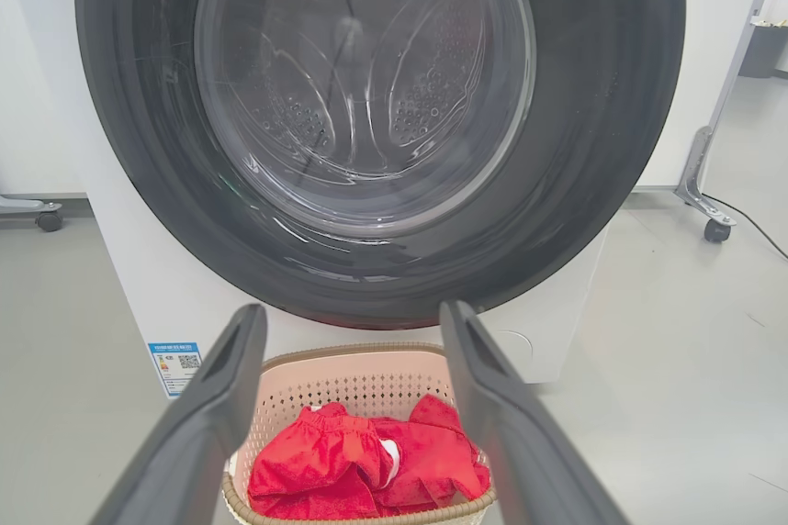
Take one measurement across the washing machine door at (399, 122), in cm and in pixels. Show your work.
Real size ≈ 46.8 cm
Edges: (100, 122), (664, 122)
Size in the image = 664 - 100 = 564 px
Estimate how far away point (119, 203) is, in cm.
48.8
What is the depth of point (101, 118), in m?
0.42
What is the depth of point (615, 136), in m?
0.33
